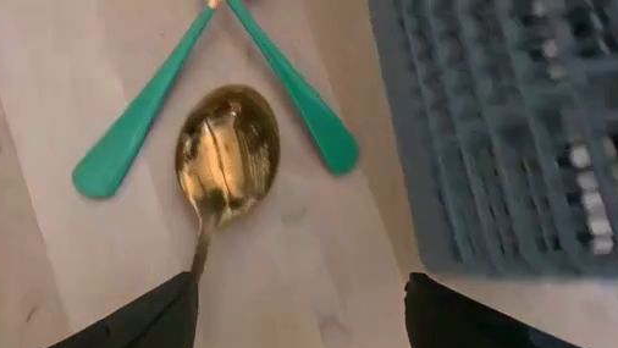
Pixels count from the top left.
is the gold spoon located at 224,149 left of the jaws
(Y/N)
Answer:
Y
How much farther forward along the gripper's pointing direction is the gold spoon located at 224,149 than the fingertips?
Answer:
Estimated 5.8 cm.
